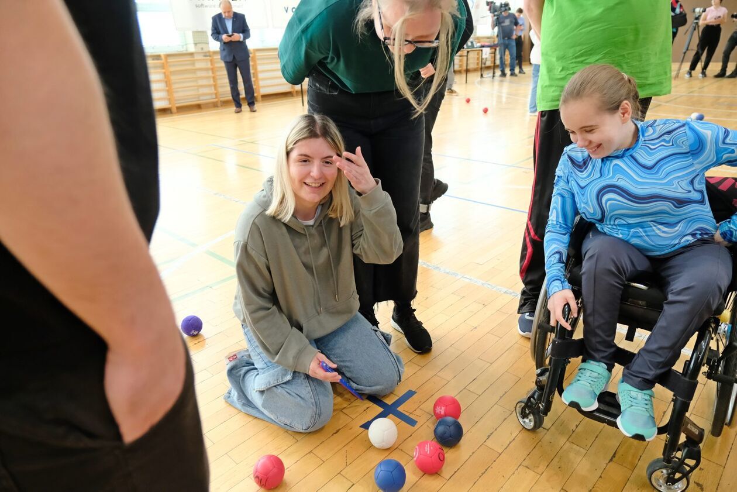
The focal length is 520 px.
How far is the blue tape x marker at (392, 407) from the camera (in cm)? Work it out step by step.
Edge pixels: (360, 425), (416, 421)
True size across the view: about 19.6 cm
Size in the image = sqrt((416 - 360)^2 + (425 - 421)^2) = 56 px
Distance from the camera = focal length * true size / size in the image = 520 * 19.6 / 56 = 182.0 cm
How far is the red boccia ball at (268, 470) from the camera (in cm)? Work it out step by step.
Edge pixels: (268, 454), (268, 490)
True size across the view: about 10.1 cm
Size in the image = 490 - 454 = 36 px
Distance from the camera = focal length * true size / size in the image = 520 * 10.1 / 36 = 145.9 cm
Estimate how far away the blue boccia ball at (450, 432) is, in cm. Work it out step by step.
Edge pixels: (448, 416), (448, 447)
True size across the view: about 9.6 cm
Size in the image = 447 - 416 = 31 px
Distance from the camera = focal length * true size / size in the image = 520 * 9.6 / 31 = 161.0 cm
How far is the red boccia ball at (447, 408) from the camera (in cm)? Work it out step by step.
Edge pixels: (432, 407), (461, 407)
True size across the view: about 9.3 cm
Size in the image = 461 - 432 = 29 px
Distance from the camera = focal length * true size / size in the image = 520 * 9.3 / 29 = 166.8 cm
